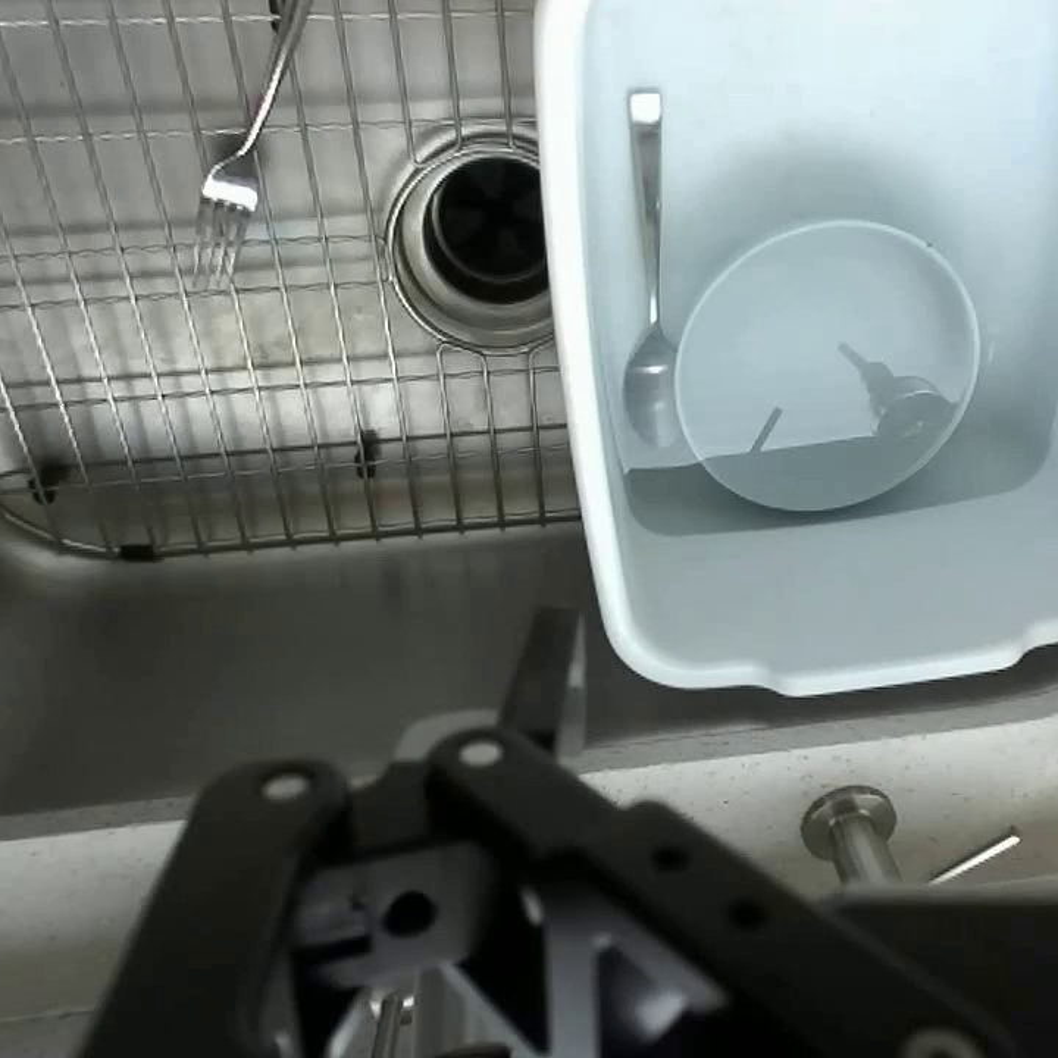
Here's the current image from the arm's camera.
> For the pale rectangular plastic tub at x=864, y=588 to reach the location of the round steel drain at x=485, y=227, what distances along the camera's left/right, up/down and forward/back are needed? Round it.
21 cm to the left, then 21 cm up, then 8 cm forward
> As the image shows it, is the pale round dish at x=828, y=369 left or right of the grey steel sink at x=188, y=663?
right
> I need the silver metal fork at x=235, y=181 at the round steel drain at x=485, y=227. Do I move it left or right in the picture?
right
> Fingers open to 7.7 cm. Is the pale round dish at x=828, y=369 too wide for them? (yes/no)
yes
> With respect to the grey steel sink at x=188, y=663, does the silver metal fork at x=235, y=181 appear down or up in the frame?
up
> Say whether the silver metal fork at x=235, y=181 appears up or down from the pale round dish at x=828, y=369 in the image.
up
